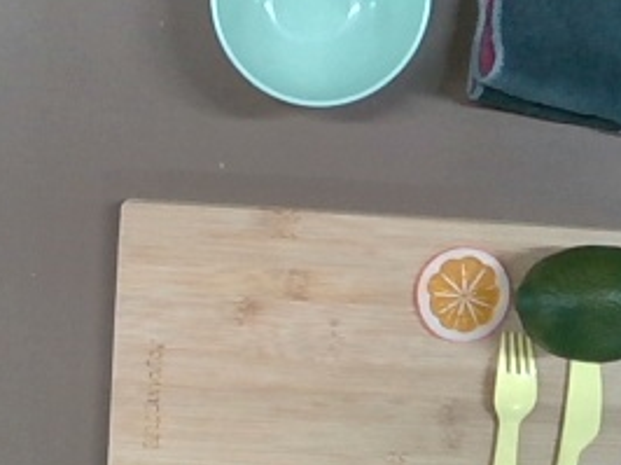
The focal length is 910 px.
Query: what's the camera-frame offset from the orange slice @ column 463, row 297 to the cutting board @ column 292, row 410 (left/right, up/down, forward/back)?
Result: 10.2 centimeters to the left, 7.1 centimeters down, 1.5 centimeters forward
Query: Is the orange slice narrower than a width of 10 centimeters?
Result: yes
